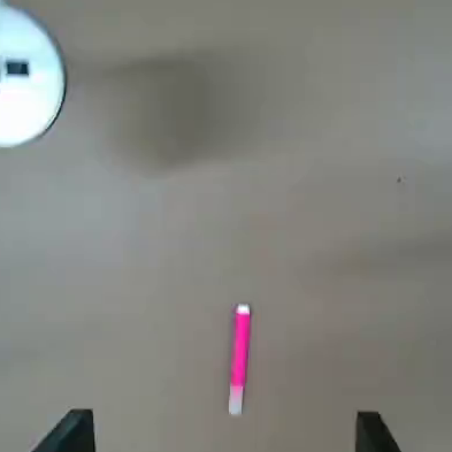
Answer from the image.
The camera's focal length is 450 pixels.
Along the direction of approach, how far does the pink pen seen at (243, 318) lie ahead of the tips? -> about 35.1 cm
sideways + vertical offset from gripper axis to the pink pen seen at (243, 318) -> 0.7 cm to the left, then 4.5 cm down
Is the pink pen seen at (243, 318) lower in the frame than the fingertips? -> no
